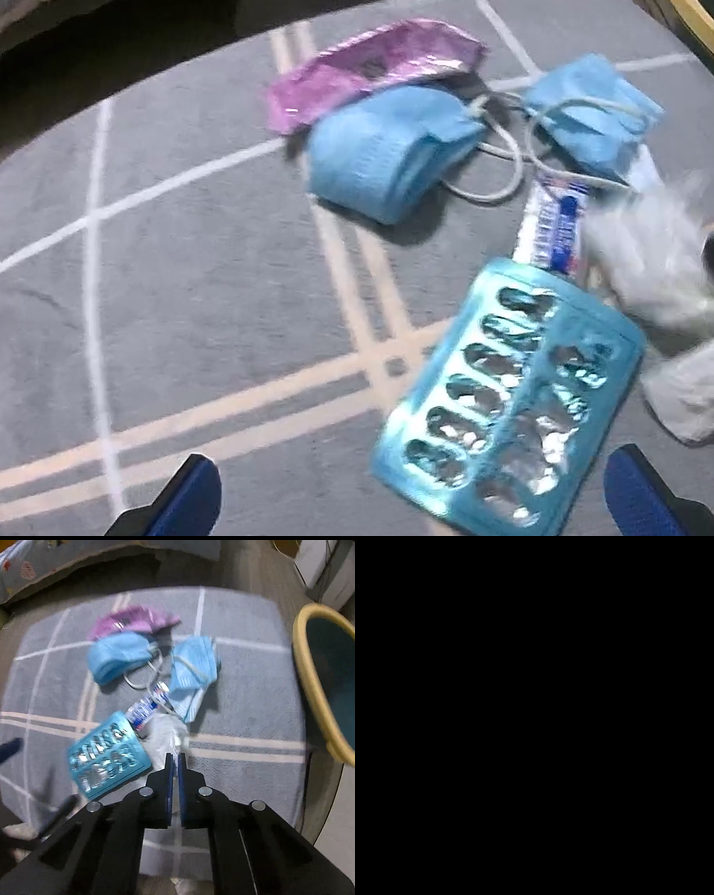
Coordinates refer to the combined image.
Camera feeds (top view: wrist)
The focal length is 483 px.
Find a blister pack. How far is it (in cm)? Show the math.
Position in the image: (509, 416)
Edges: (426, 362), (601, 448)
Apparent size = √((601 - 426)² + (448 - 362)²) = 195 px
Actual size ≈ 7.1 cm
Depth = focal length × actual size / apparent size = 483 × 7.1 / 195 = 17.6 cm
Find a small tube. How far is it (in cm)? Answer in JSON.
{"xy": [552, 223], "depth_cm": 19.2}
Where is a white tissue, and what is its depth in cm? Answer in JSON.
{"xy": [673, 283], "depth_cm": 17.1}
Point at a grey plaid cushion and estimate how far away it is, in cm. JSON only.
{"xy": [119, 290], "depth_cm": 19.1}
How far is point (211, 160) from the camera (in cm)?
21.7
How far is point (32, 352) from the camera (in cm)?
17.7
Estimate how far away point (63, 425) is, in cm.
16.6
